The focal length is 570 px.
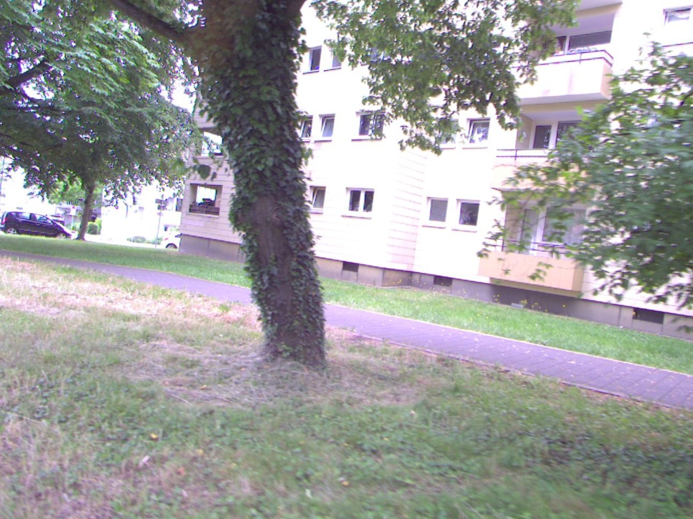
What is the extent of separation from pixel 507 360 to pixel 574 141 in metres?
4.36

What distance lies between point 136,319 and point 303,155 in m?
3.60

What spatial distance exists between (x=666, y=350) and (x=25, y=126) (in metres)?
21.9

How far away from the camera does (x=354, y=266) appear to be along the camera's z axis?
67.3 feet

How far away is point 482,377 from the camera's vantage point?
6.51 meters

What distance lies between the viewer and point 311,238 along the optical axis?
17.9 feet

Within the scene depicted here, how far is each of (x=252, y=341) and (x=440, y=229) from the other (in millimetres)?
13321

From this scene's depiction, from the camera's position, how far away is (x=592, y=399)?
6.01 meters

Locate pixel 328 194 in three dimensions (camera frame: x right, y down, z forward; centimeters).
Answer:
(-63, -232, 2147)

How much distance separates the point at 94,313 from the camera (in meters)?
7.57

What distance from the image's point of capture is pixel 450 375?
6552 mm

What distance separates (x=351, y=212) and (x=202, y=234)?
9.50 meters

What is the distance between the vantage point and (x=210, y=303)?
1025cm

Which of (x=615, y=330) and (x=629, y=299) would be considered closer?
(x=629, y=299)

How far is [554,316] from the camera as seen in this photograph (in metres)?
15.3

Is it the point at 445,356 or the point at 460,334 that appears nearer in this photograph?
the point at 445,356

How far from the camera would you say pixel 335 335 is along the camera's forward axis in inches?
333

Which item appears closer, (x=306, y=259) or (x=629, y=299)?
(x=629, y=299)

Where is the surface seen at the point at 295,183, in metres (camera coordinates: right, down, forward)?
(-0.45, -0.66, 5.25)

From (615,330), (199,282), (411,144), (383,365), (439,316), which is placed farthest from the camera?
(199,282)

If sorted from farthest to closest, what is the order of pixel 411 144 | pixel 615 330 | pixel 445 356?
pixel 615 330, pixel 411 144, pixel 445 356

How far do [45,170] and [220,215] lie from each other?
7303 mm

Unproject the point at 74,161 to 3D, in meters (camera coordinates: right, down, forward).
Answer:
(-10.84, -3.79, 23.99)
